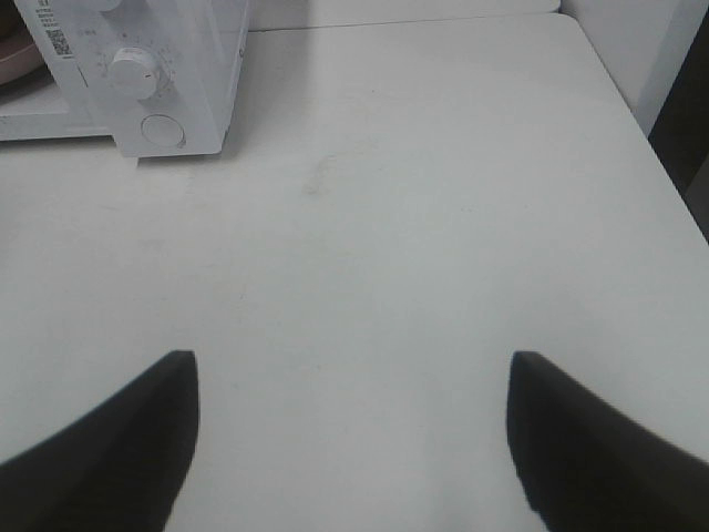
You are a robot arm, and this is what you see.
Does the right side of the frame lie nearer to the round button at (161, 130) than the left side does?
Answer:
no
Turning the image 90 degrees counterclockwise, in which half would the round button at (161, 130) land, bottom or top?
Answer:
bottom
